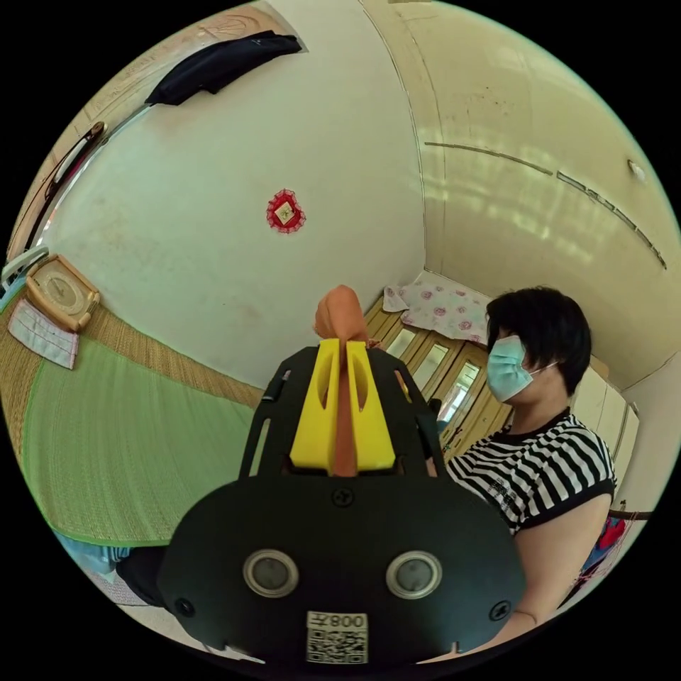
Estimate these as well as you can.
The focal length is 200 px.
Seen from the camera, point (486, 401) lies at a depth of 7 feet.
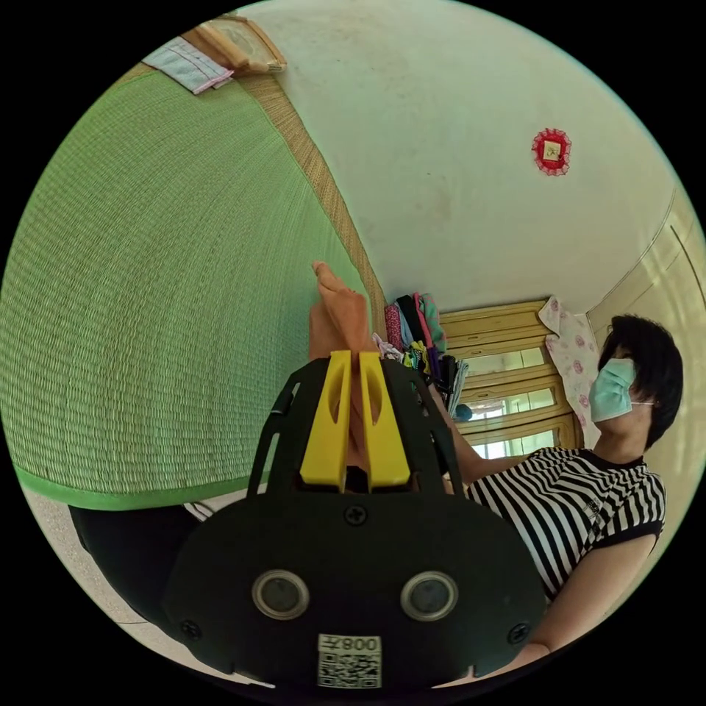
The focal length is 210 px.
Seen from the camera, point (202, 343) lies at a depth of 1 foot.
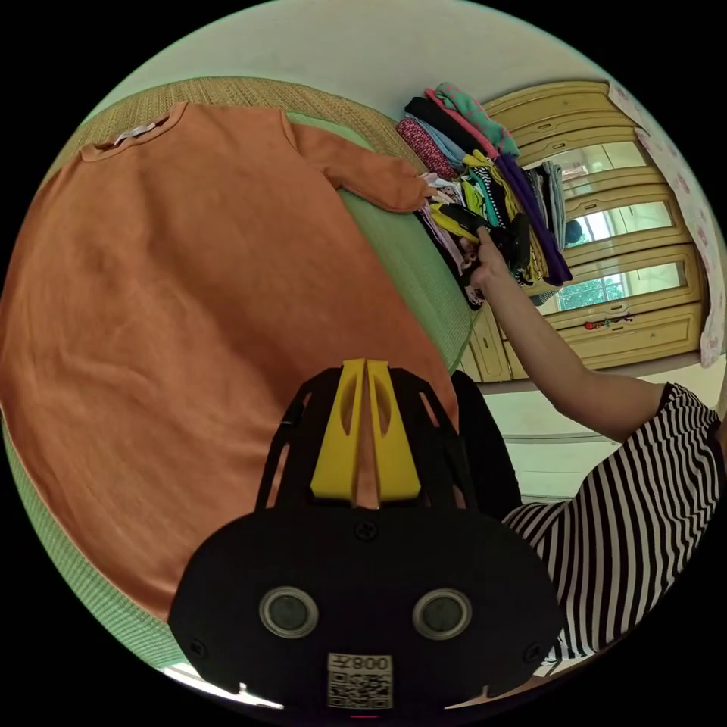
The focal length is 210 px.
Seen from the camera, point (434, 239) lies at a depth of 2 feet.
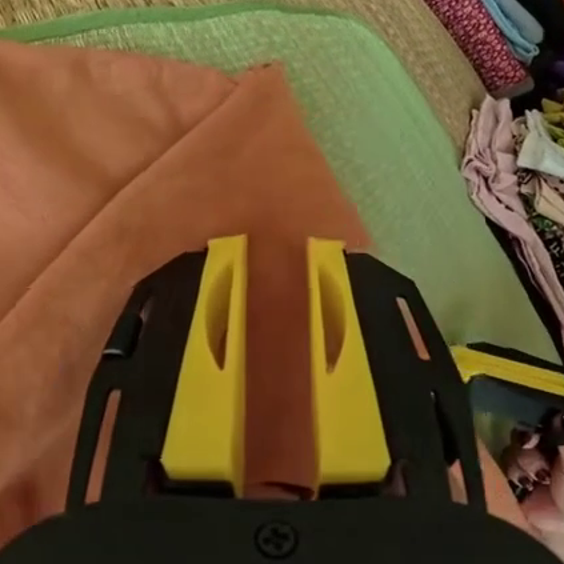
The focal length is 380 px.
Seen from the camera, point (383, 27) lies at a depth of 2 feet.
